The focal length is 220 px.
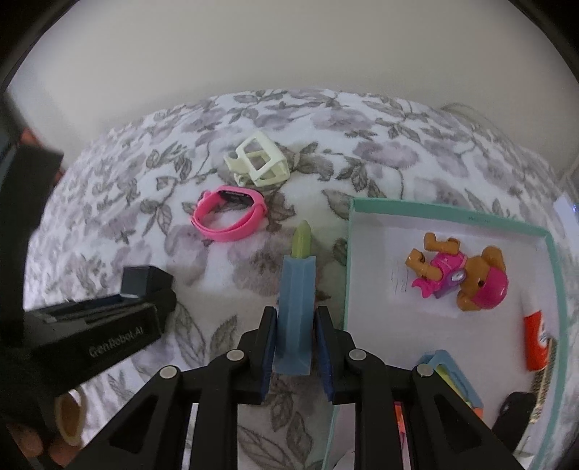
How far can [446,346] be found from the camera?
119mm

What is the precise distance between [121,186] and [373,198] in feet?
1.100

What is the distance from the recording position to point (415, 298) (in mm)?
137

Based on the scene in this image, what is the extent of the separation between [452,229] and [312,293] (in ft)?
0.426

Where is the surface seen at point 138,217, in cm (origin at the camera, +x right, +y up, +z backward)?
(-17.9, 4.3, -20.9)

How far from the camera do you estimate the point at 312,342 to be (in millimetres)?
111

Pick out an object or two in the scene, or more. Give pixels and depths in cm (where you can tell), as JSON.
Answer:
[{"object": "toy dog", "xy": [463, 282], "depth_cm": 11.7}, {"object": "tape roll", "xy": [69, 416]}, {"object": "teal box", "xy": [452, 213], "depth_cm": 13.5}, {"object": "blue flat block", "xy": [299, 289], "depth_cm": 12.2}, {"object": "charger", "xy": [145, 278], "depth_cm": 14.0}, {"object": "glue stick", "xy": [537, 340]}]

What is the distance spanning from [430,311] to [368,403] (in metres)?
0.107

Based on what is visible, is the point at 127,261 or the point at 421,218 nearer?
the point at 421,218

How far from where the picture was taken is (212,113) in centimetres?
28.5

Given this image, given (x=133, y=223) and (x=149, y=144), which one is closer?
(x=133, y=223)

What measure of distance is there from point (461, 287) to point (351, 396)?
0.114 m

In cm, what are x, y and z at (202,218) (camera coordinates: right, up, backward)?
(-8.2, 3.3, -18.9)

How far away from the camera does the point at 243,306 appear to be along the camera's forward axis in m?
0.154

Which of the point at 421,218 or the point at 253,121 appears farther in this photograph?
the point at 253,121

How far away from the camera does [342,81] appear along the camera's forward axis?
0.273 m

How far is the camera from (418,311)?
0.436 ft

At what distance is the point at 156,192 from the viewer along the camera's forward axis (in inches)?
8.77
